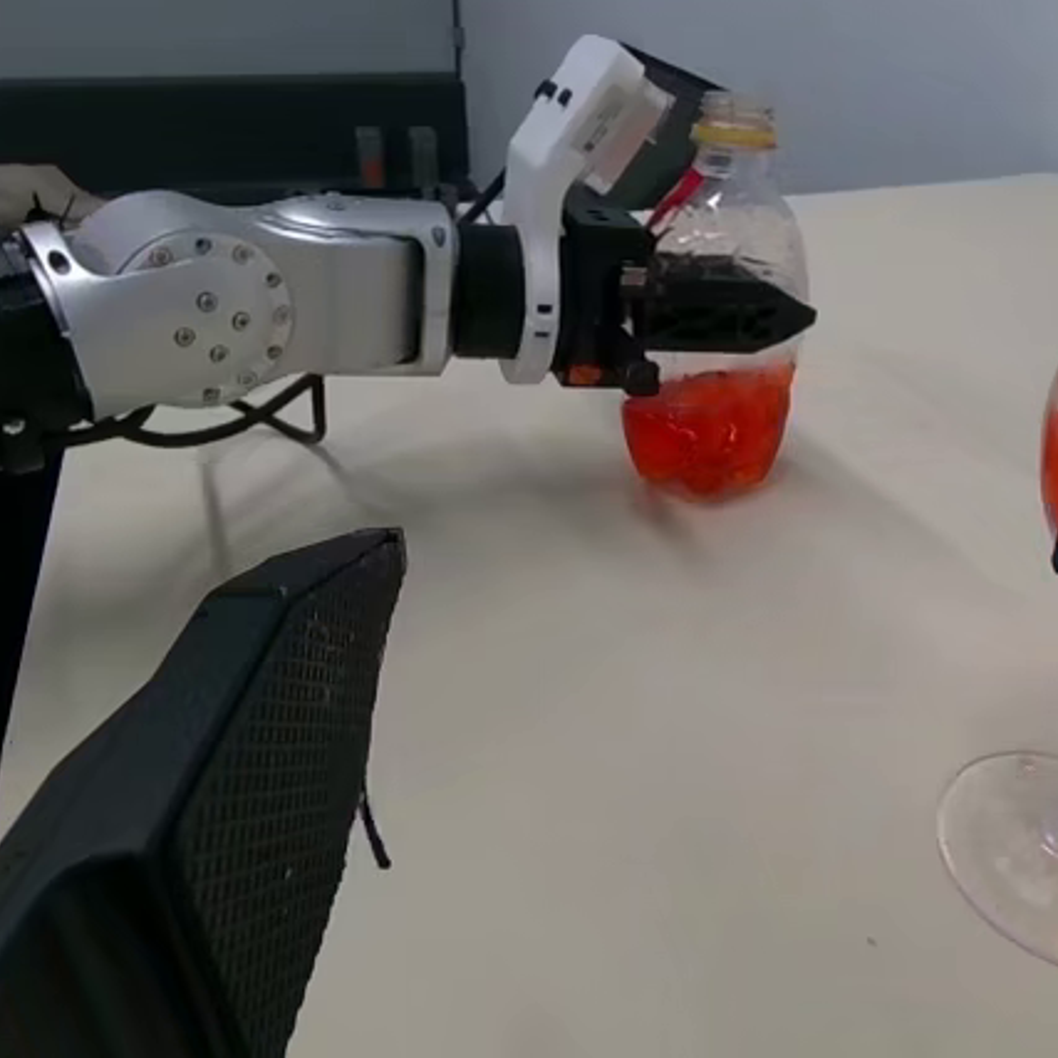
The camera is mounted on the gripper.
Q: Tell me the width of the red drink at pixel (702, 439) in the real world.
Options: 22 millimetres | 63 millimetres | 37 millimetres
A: 63 millimetres
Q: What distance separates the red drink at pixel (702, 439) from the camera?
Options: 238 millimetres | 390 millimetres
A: 390 millimetres
